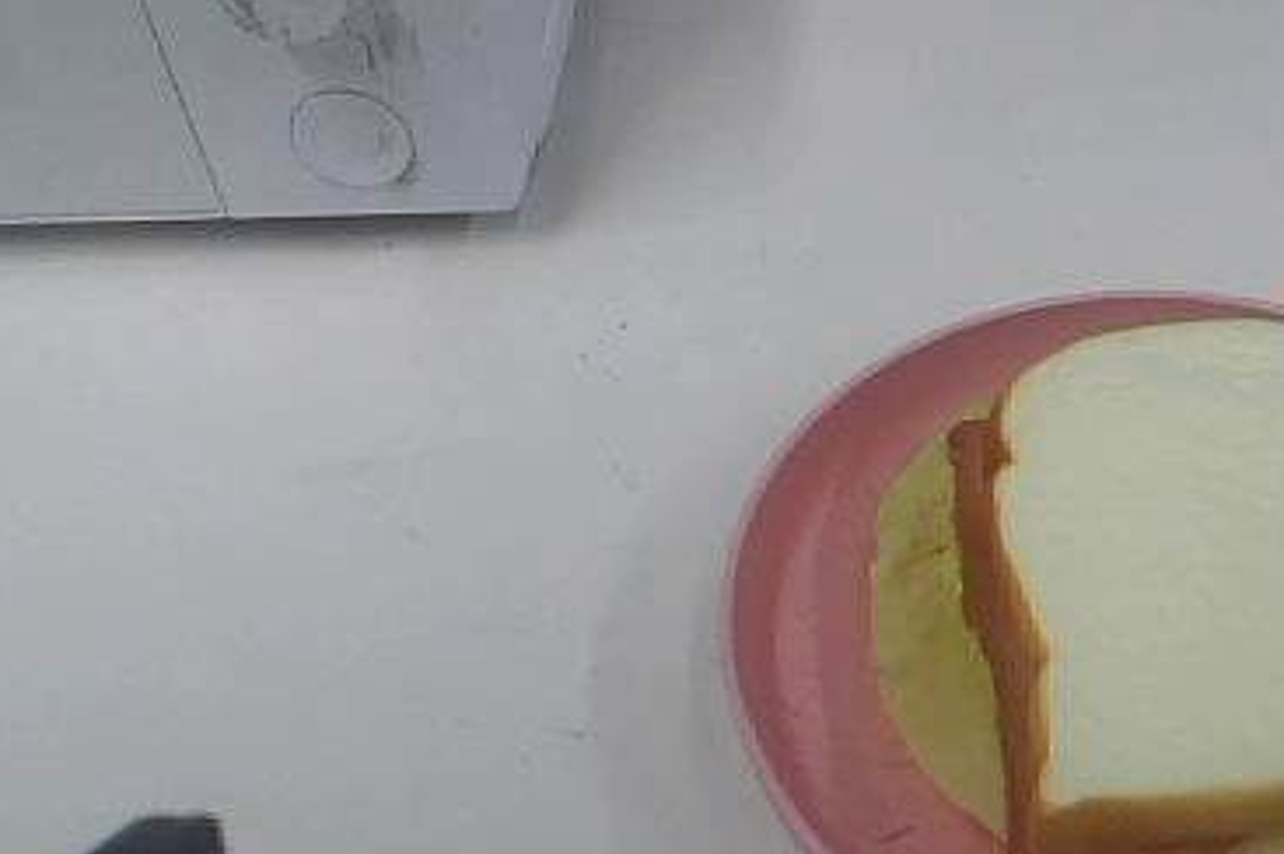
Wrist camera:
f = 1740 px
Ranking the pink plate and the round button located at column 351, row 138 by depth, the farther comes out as the round button.
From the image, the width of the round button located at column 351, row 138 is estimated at 3.5 cm.
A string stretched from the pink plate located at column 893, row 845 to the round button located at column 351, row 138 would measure 26.3 cm.
